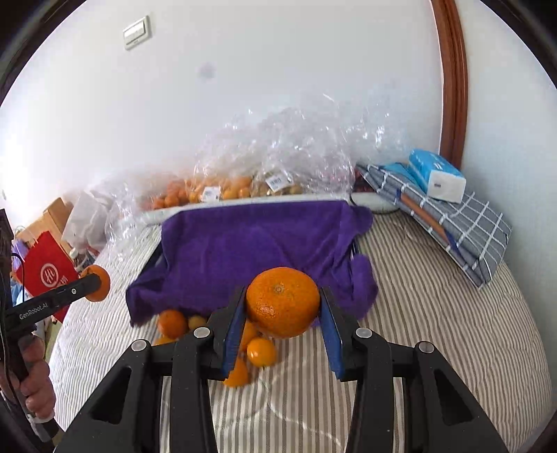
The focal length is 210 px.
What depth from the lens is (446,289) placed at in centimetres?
23.1

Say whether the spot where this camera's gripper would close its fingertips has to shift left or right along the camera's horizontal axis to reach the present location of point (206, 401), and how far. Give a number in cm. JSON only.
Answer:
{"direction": "left", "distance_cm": 2.3}

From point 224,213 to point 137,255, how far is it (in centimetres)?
21.6

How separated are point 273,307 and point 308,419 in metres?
0.160

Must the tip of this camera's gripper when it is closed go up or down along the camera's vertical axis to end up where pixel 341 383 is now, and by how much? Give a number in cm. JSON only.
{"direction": "down", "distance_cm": 11.4}

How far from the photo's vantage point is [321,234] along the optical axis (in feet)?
1.116

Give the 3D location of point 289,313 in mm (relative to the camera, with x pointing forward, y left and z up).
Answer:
(95, -3, -35)

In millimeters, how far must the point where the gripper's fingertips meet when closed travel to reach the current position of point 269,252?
198

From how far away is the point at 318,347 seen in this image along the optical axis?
21.4cm

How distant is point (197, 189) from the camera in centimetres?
48.4

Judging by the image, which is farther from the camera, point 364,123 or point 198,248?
point 198,248

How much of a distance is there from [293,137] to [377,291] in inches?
13.40

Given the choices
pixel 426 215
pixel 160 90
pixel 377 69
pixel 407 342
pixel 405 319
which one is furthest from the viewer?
pixel 160 90

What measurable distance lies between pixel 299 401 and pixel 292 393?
1.2 cm

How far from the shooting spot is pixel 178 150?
0.490 m

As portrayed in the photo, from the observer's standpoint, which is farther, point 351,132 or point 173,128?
point 173,128

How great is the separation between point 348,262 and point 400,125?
41.2 cm

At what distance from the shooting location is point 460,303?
207 millimetres

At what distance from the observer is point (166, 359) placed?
6.2 cm

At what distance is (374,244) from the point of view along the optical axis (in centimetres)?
31.9

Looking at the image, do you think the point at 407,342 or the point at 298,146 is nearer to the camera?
the point at 407,342

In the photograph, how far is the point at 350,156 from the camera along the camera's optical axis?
0.340m

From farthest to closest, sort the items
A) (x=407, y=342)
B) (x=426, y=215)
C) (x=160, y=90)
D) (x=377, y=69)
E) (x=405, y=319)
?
(x=160, y=90), (x=377, y=69), (x=426, y=215), (x=405, y=319), (x=407, y=342)

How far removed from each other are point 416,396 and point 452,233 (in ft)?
0.954

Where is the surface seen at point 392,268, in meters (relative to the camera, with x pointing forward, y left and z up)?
(0.277, -0.158, -0.045)

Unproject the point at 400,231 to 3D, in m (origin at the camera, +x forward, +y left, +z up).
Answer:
(0.333, -0.206, 0.011)

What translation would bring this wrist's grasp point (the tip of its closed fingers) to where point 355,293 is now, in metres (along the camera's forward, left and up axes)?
(0.104, -0.084, -0.028)
